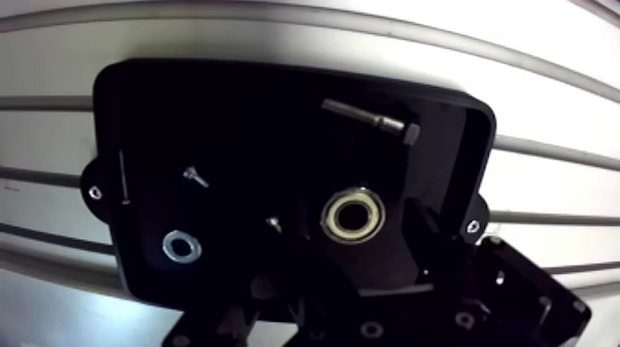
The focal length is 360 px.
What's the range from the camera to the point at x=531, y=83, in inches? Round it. 7 in
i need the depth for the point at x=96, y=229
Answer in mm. 204 mm
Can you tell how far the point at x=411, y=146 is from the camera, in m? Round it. 0.17 m
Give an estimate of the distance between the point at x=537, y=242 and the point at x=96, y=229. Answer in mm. 311 mm
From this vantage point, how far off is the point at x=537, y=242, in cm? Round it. 22 cm
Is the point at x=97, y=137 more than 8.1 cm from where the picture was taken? yes
